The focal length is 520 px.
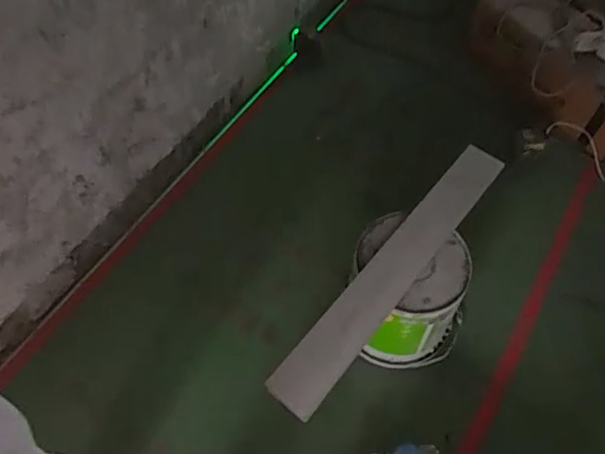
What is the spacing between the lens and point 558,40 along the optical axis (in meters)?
1.90

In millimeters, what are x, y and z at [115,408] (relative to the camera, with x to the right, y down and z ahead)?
(-545, 528, 1509)

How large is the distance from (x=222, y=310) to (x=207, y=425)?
375mm

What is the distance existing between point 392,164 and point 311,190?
332 mm

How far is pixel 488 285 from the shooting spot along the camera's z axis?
5.715ft

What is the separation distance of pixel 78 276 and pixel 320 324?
3.074 feet

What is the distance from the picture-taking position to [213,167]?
6.669ft

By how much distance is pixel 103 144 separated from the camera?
4.903 feet

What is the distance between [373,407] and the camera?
147.6cm

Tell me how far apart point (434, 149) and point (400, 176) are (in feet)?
0.53

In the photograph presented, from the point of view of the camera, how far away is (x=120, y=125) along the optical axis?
5.010 feet

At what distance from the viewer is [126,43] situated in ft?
4.58

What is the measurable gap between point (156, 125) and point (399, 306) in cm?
98.2

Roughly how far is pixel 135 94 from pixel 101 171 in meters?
0.25

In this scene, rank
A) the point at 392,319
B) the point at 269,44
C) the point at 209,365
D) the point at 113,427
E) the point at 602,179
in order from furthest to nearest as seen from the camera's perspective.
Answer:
the point at 269,44 → the point at 602,179 → the point at 209,365 → the point at 113,427 → the point at 392,319

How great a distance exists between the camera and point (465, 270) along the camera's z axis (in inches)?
49.65

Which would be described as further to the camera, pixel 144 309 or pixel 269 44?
pixel 269 44

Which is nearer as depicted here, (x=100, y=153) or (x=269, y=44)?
(x=100, y=153)

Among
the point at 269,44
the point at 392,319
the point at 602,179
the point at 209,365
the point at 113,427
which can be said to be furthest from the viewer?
the point at 269,44

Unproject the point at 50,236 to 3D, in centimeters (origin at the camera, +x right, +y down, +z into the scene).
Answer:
(-71.1, 2.6, 146.2)

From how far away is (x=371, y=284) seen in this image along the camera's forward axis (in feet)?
3.95

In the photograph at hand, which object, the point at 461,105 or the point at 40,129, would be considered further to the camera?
the point at 461,105

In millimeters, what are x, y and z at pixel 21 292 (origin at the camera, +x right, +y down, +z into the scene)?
(-786, 182, 1449)
